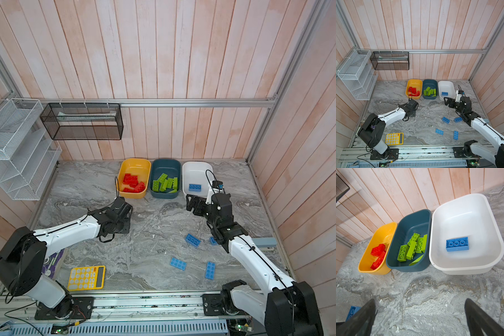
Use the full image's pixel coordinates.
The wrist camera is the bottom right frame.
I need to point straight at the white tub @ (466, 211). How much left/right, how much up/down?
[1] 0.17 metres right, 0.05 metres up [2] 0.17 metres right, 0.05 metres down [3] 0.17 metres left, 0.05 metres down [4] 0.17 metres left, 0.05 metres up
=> 1
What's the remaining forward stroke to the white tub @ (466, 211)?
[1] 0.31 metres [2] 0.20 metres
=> 1
